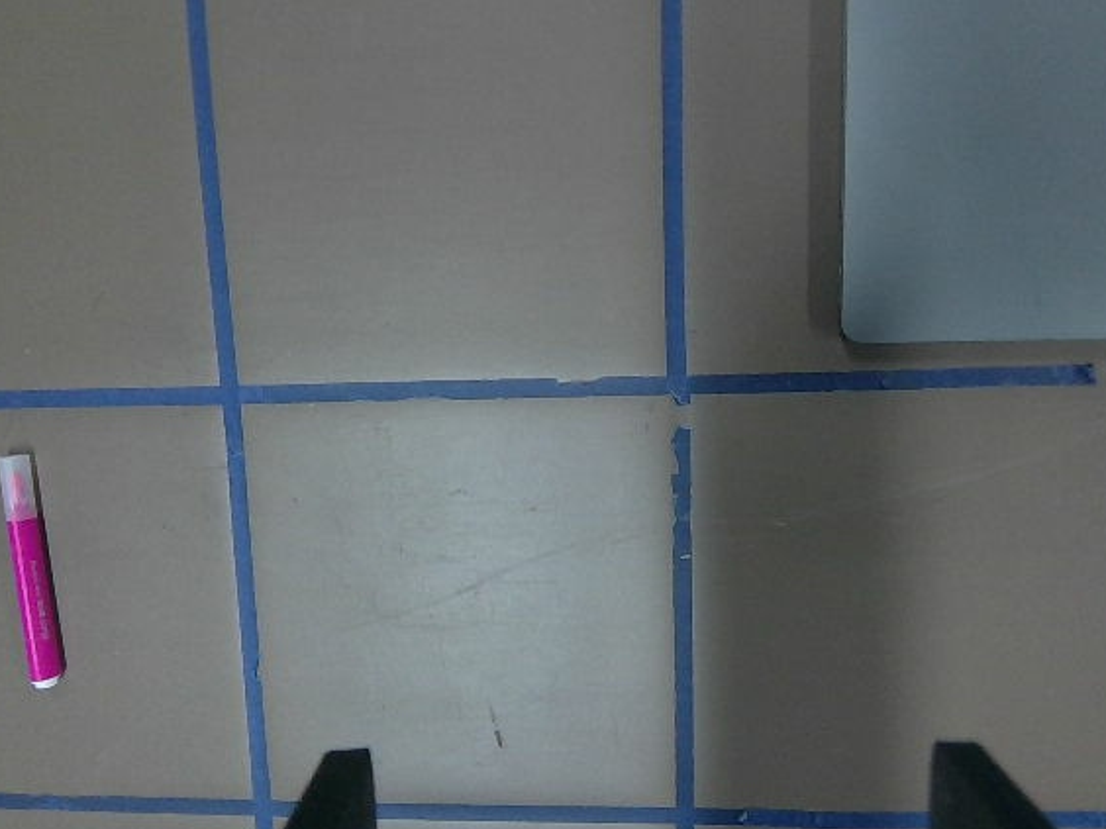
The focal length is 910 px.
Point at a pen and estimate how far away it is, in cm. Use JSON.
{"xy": [34, 573], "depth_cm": 50.3}
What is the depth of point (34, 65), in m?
0.471
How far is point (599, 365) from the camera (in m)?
0.470
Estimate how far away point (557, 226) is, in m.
0.461
